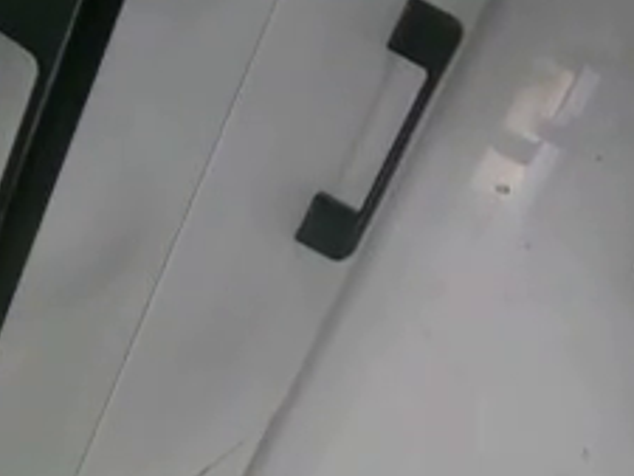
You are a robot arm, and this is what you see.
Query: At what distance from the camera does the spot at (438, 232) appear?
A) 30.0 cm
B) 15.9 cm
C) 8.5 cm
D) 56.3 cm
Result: D
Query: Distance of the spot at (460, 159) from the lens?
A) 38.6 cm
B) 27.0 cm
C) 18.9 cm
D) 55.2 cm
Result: D
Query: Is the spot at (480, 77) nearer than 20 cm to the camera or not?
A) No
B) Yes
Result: A
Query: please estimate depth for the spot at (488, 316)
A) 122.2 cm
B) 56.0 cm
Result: B
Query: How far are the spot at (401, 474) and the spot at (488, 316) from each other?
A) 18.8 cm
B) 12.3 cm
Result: B
